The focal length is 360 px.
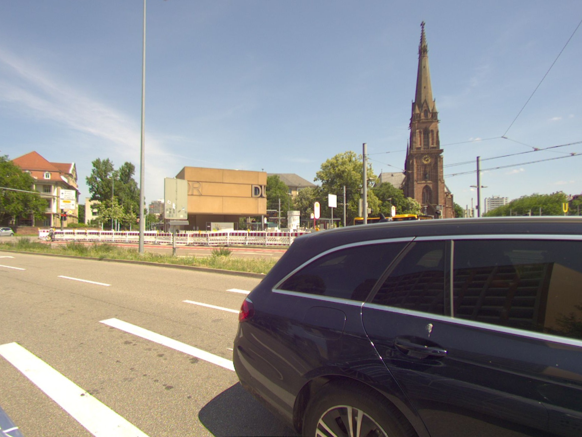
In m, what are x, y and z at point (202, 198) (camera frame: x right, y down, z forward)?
(-9.52, -2.09, 37.47)

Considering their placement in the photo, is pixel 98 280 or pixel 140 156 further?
pixel 140 156

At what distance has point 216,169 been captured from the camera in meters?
38.2

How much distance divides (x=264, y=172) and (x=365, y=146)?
1713 cm

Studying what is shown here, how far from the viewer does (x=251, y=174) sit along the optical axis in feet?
131

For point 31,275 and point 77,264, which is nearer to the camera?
point 31,275

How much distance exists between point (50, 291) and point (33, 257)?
1234 cm

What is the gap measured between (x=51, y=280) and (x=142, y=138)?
26.3 feet

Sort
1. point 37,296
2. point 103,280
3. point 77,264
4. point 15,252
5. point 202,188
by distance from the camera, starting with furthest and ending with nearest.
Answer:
point 202,188
point 15,252
point 77,264
point 103,280
point 37,296

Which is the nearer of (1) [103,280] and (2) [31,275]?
(1) [103,280]

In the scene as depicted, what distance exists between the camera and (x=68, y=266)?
1349 cm

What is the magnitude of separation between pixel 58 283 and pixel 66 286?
1.68 ft

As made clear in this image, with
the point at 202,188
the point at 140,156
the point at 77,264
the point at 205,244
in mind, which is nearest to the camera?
the point at 77,264

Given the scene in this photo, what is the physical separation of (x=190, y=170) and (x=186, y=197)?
23119 mm

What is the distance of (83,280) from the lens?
948cm

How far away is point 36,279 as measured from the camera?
9.84 meters

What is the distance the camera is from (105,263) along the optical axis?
1404cm

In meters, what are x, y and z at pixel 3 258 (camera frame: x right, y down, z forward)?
(-14.88, 1.96, 17.70)

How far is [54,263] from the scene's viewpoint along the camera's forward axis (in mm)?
14518

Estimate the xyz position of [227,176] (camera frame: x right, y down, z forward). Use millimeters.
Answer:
(-7113, -4382, 38681)

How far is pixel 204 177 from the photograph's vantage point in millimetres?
37635

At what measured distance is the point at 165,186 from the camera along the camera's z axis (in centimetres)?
1406

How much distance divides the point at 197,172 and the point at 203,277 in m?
28.9
